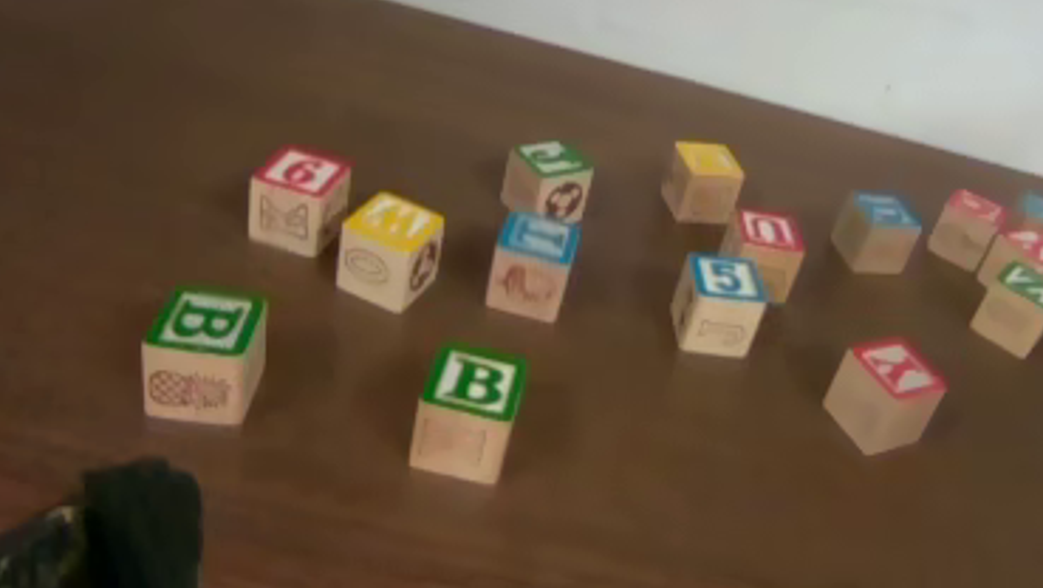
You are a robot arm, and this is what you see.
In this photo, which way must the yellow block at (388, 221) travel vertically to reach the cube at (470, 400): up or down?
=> down
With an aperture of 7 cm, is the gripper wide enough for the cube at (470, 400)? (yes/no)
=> Yes.
